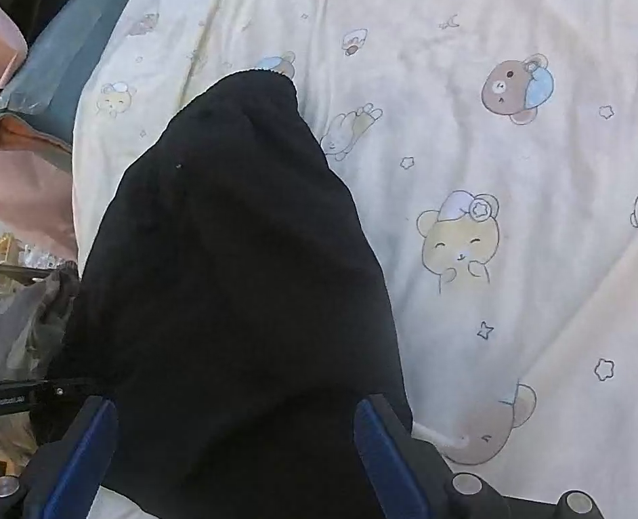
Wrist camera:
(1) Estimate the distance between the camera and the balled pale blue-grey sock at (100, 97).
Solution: I don't see the balled pale blue-grey sock anywhere in the frame.
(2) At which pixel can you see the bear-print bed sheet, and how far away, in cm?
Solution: (558, 224), 18.4 cm
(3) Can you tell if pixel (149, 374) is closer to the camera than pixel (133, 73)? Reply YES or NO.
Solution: YES.
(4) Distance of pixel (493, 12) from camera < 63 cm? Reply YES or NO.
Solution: YES.
